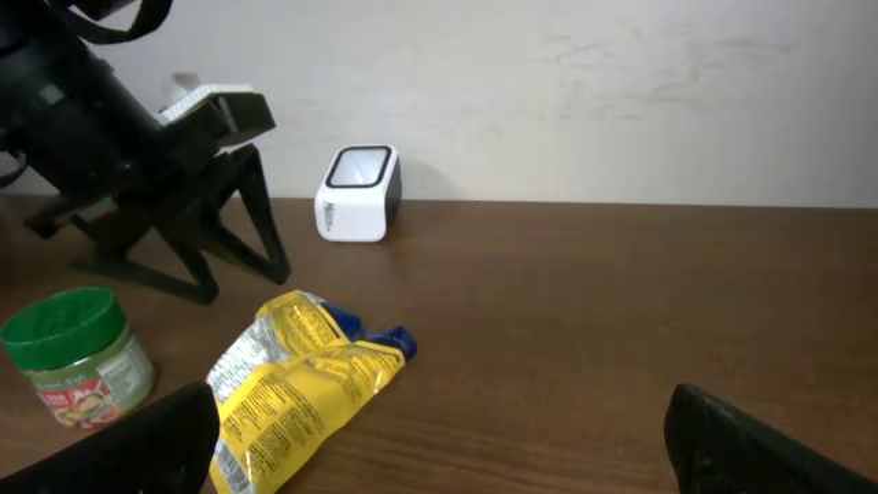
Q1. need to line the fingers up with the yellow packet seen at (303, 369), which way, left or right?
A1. left

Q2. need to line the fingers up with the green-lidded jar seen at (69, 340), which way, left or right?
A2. left

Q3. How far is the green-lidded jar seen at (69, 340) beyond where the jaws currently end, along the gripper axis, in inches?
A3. 6.5 in

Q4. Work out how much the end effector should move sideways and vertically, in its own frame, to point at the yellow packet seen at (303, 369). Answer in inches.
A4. left by 3.8 in, then down by 5.7 in

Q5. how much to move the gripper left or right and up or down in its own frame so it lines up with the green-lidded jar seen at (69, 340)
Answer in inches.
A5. left by 9.5 in, then down by 4.2 in

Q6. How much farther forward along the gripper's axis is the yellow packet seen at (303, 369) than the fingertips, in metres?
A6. 0.183 m

